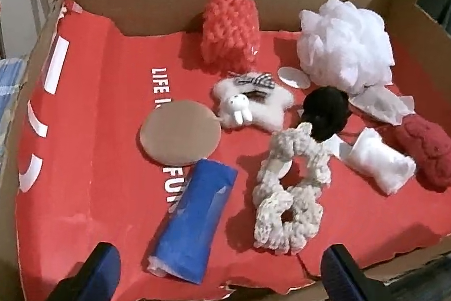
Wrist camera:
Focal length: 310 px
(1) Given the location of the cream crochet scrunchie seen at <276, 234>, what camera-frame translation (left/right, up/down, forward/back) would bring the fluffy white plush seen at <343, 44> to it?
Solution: 2.7 in to the left; 5.2 in down; 2.5 in back
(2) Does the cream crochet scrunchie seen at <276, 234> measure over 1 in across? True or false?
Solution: true
